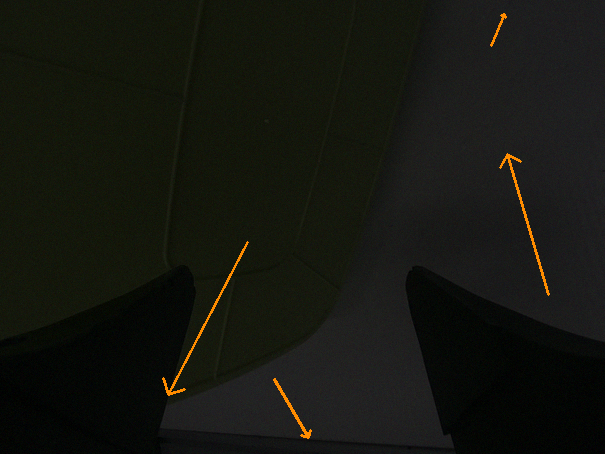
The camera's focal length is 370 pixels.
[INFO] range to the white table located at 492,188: 26 centimeters
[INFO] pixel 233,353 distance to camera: 20 centimeters
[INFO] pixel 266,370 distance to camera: 39 centimeters
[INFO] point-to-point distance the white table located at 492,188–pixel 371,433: 23 centimeters
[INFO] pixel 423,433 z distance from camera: 30 centimeters
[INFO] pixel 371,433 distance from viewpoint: 33 centimeters
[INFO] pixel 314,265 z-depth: 24 centimeters
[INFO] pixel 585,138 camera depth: 23 centimeters
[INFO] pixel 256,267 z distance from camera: 20 centimeters
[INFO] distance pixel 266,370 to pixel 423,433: 17 centimeters
